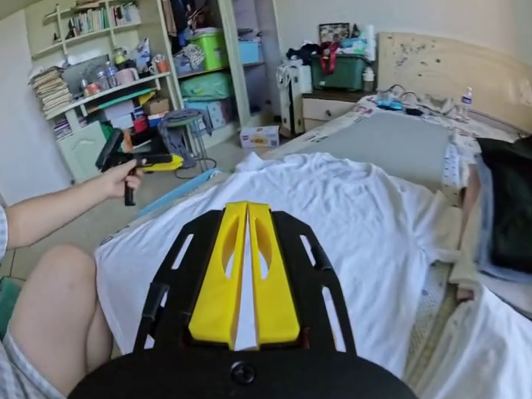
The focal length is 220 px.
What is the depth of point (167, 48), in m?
2.301
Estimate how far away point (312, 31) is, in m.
2.601
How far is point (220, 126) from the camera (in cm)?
355.0
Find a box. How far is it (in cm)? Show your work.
Location: (264, 136)
Edge pixels: (240, 138), (278, 136)
Apparent span = √((278 − 240)² + (138 − 136)²) = 38 px
Real span ≈ 56.0 cm
Distance = focal length × real span ÷ apparent span = 220 × 56.0 ÷ 38 = 324.2 cm
